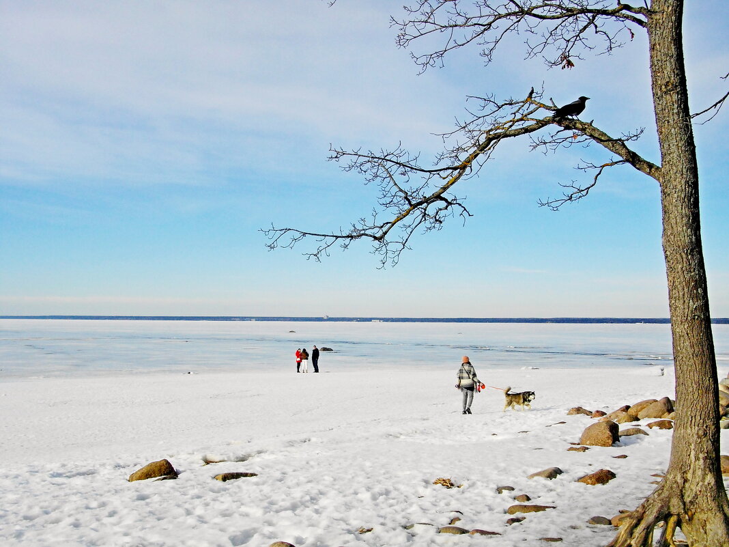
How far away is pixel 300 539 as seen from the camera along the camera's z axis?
651 cm

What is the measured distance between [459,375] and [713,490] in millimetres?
12447

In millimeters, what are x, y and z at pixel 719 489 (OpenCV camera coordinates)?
(3191, 1941, 5238)

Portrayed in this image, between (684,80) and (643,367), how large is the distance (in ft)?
110

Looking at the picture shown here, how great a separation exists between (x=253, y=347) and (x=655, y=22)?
55.2 metres

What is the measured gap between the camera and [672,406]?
13.6 m

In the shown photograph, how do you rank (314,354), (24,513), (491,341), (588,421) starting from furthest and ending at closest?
(491,341) > (314,354) > (588,421) > (24,513)

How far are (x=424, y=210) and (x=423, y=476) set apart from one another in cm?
449

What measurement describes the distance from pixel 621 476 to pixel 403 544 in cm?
419

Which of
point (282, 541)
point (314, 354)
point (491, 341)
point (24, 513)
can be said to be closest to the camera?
point (282, 541)

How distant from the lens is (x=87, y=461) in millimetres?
10984

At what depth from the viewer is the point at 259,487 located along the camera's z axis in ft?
28.5

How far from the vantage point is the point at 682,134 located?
5391 mm

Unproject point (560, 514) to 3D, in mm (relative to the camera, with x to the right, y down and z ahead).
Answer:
(2353, 2899, 7004)

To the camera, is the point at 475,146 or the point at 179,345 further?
the point at 179,345

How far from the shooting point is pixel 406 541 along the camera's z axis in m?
6.39

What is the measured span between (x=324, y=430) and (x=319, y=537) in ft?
27.1

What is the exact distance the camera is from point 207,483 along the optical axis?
889 centimetres

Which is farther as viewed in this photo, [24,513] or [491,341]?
[491,341]

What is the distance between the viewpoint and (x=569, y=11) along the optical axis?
622 centimetres

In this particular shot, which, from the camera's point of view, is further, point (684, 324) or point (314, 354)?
point (314, 354)

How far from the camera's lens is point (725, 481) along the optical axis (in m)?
7.63

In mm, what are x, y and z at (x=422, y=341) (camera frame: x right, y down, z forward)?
(7115, 8336, 71812)
